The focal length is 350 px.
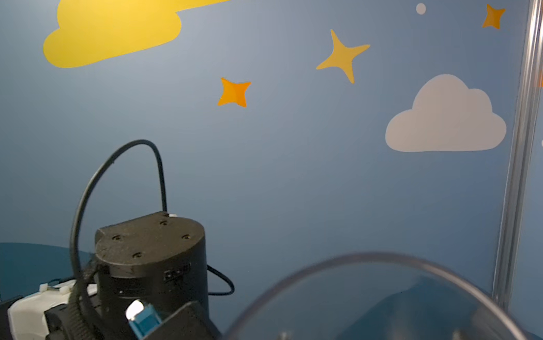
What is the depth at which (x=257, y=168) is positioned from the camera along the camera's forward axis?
68.7 cm

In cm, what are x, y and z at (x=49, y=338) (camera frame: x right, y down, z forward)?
(-19.0, 14.2, 39.3)

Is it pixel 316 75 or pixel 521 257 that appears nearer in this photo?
pixel 316 75

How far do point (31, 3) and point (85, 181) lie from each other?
256mm

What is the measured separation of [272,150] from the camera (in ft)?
2.235

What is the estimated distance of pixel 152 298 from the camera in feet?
0.744

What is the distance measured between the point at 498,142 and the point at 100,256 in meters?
0.801

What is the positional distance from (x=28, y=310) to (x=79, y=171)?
0.786ft

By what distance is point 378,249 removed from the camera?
2.488 feet

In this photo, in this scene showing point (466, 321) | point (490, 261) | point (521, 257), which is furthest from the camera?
point (490, 261)

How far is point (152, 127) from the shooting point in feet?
2.146

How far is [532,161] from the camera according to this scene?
2.286 ft

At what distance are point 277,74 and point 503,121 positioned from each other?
0.533 metres

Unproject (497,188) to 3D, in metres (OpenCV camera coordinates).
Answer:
(0.553, 0.045, 0.753)

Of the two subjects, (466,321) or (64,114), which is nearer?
(466,321)

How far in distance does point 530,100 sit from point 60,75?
900mm

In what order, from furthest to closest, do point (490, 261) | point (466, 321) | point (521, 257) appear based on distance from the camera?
point (490, 261) > point (521, 257) > point (466, 321)

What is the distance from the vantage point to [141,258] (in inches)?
9.01

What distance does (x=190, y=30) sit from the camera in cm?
61.8

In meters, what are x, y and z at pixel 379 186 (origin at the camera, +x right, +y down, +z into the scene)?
(0.235, 0.033, 0.720)

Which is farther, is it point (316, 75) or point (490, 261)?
point (490, 261)

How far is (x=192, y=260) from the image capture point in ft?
0.767

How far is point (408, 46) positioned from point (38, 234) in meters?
0.713
